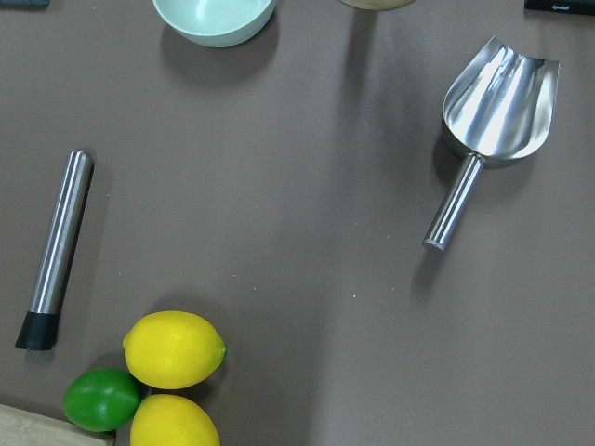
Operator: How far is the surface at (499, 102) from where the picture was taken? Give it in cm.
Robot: 41.0 cm.
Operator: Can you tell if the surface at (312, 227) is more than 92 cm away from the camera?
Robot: No.
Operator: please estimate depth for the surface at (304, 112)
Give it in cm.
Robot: 45.4 cm.
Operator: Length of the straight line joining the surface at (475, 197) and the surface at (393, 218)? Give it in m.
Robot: 0.082 m.
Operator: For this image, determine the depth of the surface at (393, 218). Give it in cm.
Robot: 42.3 cm.
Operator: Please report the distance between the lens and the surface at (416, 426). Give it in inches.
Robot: 15.1 in.
